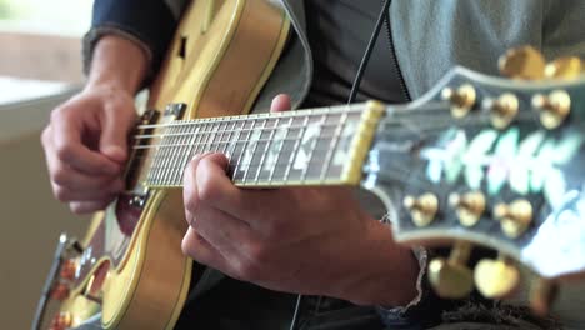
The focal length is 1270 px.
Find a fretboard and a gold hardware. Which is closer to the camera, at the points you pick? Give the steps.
Fretboard: pixel (271, 145), depth: about 83.9 cm
Gold hardware: pixel (453, 273), depth: about 70.7 cm
Compare the depths: 70.7 < 83.9
Closer: gold hardware
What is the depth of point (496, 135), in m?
0.706
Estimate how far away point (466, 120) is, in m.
0.718
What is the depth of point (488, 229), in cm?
70.1
